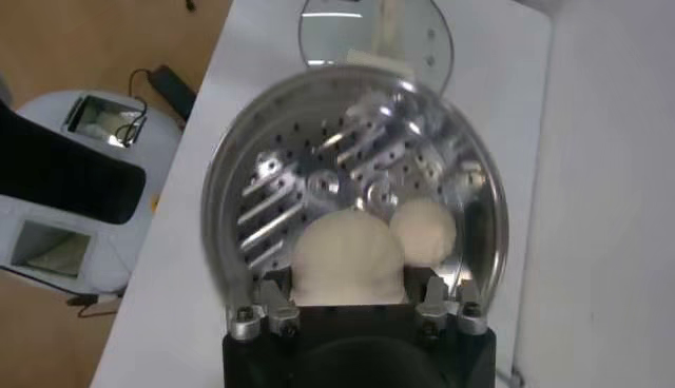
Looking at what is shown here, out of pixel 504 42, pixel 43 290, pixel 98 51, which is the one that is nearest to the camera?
pixel 504 42

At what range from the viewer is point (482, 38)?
67.6 cm

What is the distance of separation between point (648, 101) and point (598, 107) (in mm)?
85

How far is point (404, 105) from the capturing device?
0.387m

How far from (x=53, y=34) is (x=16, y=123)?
2.650ft

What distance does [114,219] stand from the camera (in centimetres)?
94.0

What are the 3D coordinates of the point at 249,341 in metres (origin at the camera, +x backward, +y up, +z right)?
(-0.140, -0.057, -0.037)

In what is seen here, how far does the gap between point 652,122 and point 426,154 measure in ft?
1.089

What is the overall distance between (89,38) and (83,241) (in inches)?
29.76

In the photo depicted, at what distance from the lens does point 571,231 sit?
0.550 metres

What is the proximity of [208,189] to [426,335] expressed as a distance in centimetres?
23.8

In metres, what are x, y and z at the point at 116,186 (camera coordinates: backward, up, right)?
(-0.904, 0.037, -0.586)

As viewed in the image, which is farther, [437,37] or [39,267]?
[39,267]

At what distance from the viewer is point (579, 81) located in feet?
2.053

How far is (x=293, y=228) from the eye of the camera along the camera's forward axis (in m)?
0.388

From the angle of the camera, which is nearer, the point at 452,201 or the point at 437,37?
the point at 452,201

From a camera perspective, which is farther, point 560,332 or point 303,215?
point 560,332

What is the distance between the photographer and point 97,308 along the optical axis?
42.82 inches

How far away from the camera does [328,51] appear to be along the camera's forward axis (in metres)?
0.606

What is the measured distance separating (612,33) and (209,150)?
69.3 cm

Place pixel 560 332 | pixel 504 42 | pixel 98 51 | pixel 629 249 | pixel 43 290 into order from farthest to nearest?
pixel 98 51 > pixel 43 290 > pixel 504 42 > pixel 560 332 > pixel 629 249

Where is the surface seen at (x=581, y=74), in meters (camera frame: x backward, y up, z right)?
(-0.625, 0.229, 0.439)

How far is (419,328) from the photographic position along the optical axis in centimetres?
15.0
